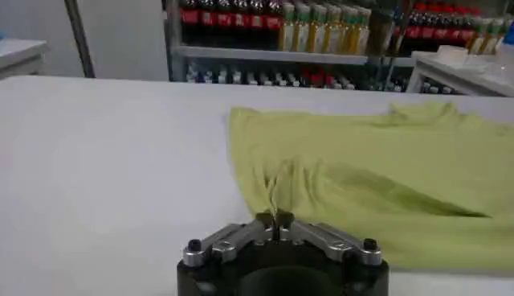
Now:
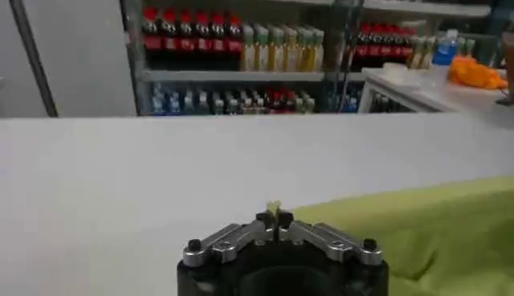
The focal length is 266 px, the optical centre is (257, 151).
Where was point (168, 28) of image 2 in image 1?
[205, 2]
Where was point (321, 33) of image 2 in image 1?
[367, 12]
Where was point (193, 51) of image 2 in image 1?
[229, 27]
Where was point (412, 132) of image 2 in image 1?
[479, 115]
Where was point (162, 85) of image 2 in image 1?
[196, 63]
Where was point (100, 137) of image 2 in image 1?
[129, 98]
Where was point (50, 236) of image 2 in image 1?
[64, 187]
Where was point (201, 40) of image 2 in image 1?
[238, 15]
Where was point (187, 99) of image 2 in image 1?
[221, 78]
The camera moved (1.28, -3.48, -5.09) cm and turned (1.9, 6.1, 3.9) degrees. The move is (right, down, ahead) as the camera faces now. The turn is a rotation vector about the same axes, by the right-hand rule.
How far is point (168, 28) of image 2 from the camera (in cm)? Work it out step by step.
Same point in image 1: (205, 2)
Lens distortion: small
Corrected for the turn = (205, 2) rotated by (-1.9, -6.1, -3.9) degrees = (166, 14)
Shift in y = 14 - 28 = -14 px
Pixels from centre = 14 - 151 = -137 px
Depth = (focal length * move down - pixels from centre * move ahead) / shift = (266 * (-3.48) - (-137) * (-5.09)) / (-14) = (-925.68 - 697.33) / (-14) = -1623.01 / (-14) = 115.9 cm
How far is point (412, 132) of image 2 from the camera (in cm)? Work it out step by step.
Same point in image 1: (479, 115)
Lens distortion: small
Corrected for the turn = (479, 115) rotated by (-1.9, -6.1, -3.9) degrees = (432, 113)
Shift in x = 432 - 412 = 20 px
Pixels from centre = 432 - 257 = 175 px
Depth = (focal length * move right - pixels from centre * move ahead) / shift = (266 * 1.28 - 175 * (-5.09)) / 20 = (340.48 - (-890.75)) / 20 = 1231.23 / 20 = 61.6 cm
